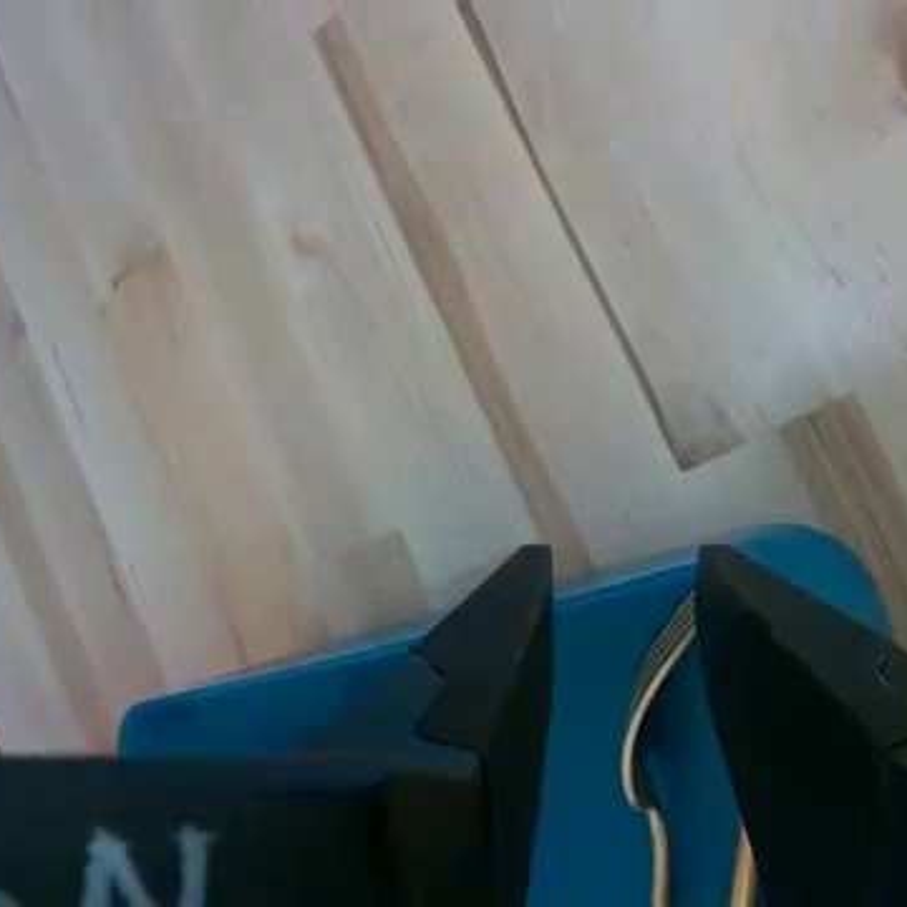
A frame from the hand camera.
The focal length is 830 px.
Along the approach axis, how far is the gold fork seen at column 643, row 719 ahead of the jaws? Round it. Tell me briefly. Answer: Looks like 7 cm.
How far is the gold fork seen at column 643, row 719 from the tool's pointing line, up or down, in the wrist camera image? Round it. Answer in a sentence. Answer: That's 8 cm down, gripper frame.
